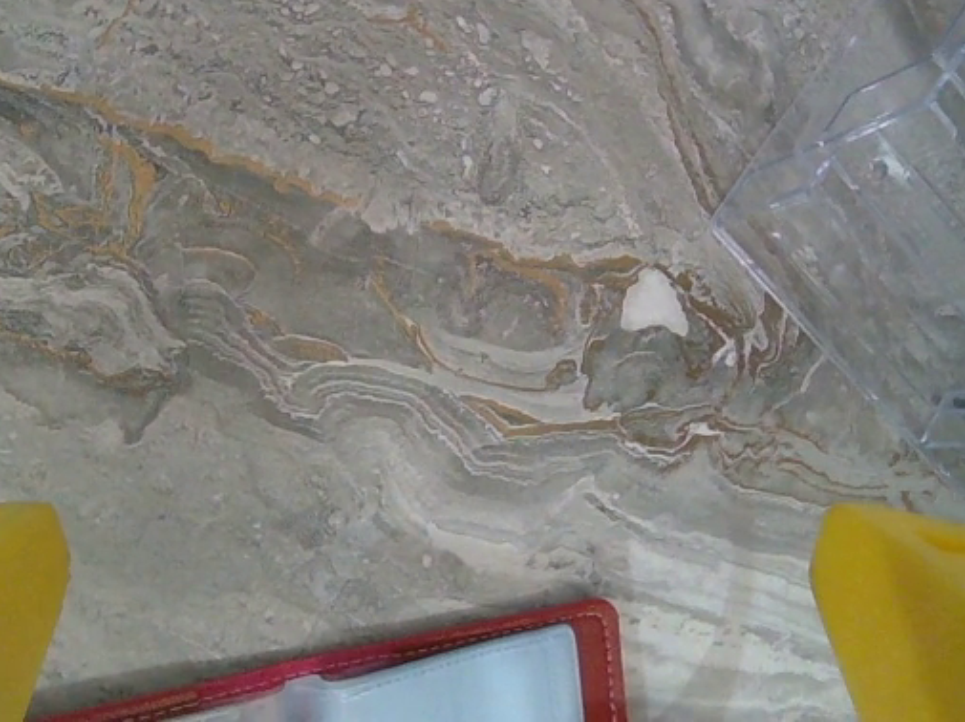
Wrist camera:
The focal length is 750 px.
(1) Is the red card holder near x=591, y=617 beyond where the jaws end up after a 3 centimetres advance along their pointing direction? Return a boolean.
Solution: True
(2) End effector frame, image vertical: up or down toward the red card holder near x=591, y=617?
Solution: Down
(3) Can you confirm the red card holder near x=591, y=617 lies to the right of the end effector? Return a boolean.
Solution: True
